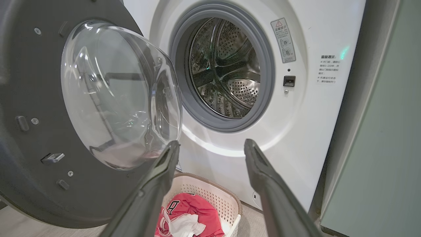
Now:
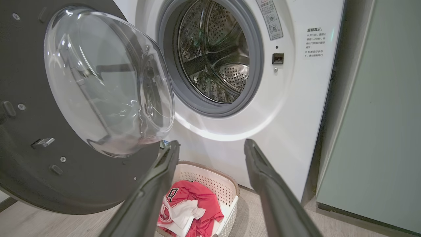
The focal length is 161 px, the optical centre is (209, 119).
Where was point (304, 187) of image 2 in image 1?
[309, 208]
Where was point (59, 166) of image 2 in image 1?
[66, 181]
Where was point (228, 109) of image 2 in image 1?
[235, 125]
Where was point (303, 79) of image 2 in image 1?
[314, 103]
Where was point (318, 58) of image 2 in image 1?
[330, 84]
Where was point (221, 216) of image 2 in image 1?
[222, 233]
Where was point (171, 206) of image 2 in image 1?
[171, 219]
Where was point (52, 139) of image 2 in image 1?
[62, 154]
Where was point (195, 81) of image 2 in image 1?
[203, 93]
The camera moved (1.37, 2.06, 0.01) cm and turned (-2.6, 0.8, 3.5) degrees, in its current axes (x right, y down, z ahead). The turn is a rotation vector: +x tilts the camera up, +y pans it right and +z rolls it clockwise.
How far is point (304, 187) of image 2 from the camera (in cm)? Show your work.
In image 1: (309, 208)
Lens distortion: small
With the camera's turn undone = (309, 208) rotated by (2.6, -0.8, -3.5) degrees = (309, 192)
Parallax in x = 309 - 304 = 5 px, too small to triangulate
Depth by eye ~ 45.2 cm
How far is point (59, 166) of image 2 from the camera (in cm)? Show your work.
In image 1: (66, 181)
Lens distortion: too large to triangulate
Depth by eye ~ 20.2 cm
